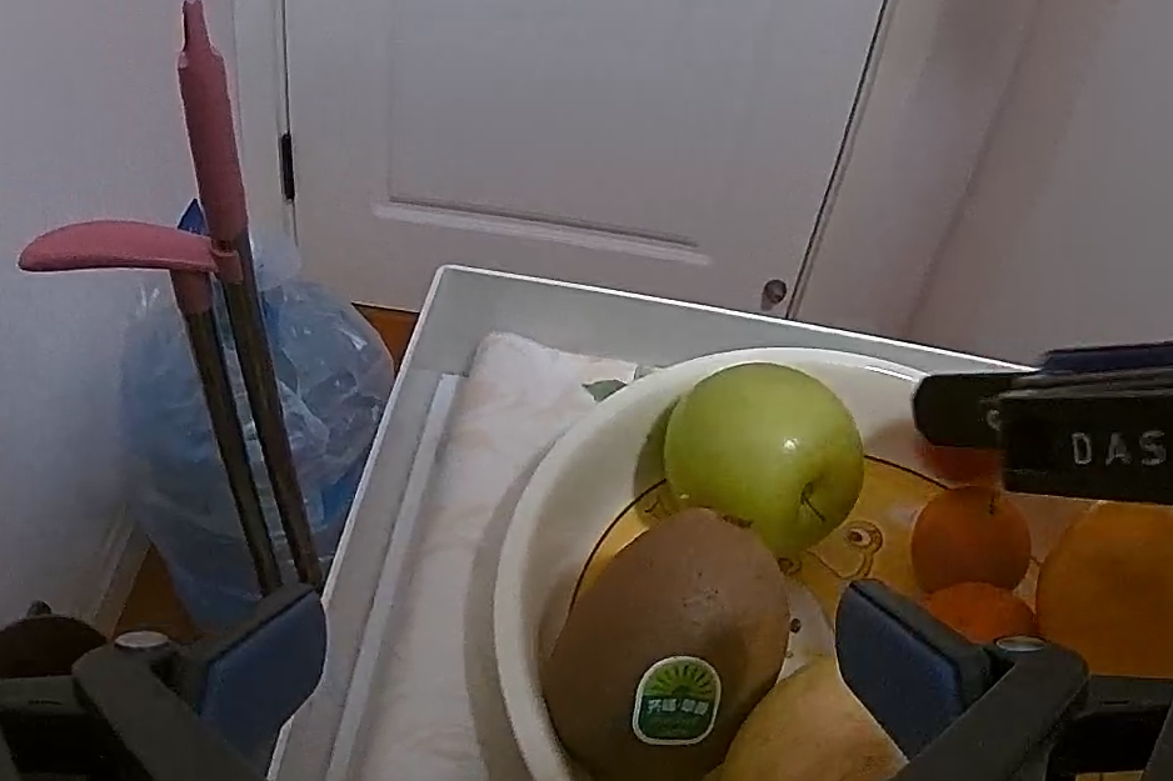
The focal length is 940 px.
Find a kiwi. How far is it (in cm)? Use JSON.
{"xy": [673, 644], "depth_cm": 18.8}
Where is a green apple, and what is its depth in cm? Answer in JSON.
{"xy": [764, 446], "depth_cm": 23.5}
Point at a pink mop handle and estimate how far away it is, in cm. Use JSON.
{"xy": [201, 69], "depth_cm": 34.3}
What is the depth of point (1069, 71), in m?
0.913
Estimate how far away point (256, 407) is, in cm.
48.8
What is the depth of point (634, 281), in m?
1.371
